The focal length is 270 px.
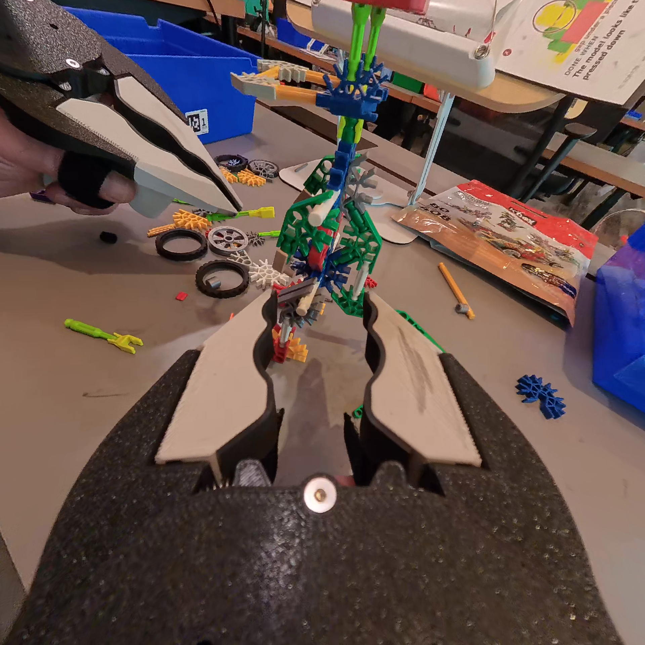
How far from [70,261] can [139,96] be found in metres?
0.139

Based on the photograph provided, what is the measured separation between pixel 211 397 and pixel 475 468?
0.223ft

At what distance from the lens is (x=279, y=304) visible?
16.2cm

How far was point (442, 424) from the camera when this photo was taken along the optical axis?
6.9 cm

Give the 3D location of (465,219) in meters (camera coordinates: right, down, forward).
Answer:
(0.225, -0.162, 0.425)

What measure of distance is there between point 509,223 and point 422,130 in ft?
6.128

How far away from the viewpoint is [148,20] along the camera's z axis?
2.000 ft

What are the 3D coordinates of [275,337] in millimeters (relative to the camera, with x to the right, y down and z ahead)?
(-34, 11, 193)

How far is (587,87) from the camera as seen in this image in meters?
0.215

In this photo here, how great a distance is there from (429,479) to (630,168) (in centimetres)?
209.9

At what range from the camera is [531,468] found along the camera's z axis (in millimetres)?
60

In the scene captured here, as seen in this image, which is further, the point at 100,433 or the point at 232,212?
the point at 232,212

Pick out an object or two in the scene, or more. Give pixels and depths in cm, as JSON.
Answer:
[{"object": "blue connector", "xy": [541, 396], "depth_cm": 22.8}, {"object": "rod", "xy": [258, 212], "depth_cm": 20.9}]

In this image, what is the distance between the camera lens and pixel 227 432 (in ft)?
0.219

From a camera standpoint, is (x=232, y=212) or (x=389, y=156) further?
(x=389, y=156)

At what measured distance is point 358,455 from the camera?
171 mm

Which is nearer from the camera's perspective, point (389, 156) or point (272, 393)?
point (272, 393)

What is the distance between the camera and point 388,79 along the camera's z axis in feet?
5.085
